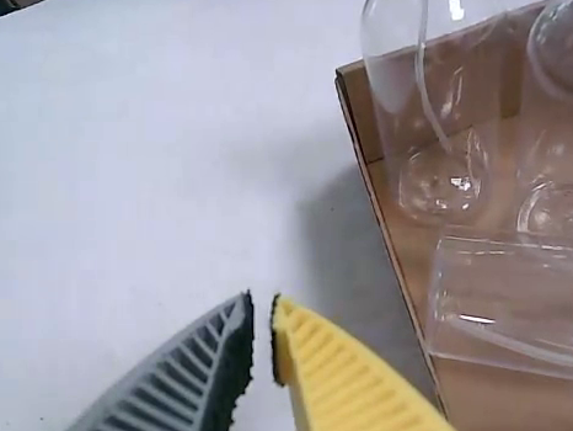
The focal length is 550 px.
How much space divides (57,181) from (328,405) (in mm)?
276

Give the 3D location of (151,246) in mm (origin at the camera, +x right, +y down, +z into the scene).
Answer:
(-67, 16, 276)

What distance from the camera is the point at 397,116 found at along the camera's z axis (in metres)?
0.187

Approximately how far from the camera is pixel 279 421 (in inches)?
8.09

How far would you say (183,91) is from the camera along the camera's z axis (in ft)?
1.146

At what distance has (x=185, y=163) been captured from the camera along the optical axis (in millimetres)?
309

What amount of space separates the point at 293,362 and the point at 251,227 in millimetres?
155

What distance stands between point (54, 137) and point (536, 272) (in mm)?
293

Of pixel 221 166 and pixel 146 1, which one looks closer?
pixel 221 166

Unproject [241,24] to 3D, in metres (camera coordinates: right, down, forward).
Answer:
(-0.030, -0.129, 0.377)

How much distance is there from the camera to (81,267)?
0.282m

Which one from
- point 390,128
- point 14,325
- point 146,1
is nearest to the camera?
point 390,128

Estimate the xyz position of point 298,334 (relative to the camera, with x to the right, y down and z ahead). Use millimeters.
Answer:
(3, 27, 124)

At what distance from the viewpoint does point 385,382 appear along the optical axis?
10.4cm

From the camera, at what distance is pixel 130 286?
26.5 centimetres

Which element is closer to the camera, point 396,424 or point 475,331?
point 396,424

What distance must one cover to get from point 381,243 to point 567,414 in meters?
0.097

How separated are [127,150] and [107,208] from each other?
0.142 feet

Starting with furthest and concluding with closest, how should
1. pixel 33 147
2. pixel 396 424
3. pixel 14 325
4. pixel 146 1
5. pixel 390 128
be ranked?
pixel 146 1 > pixel 33 147 > pixel 14 325 > pixel 390 128 > pixel 396 424

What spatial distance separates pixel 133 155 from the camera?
1.064 ft

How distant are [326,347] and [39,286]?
21.2 cm

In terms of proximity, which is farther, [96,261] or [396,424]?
[96,261]

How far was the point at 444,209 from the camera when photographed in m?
0.226
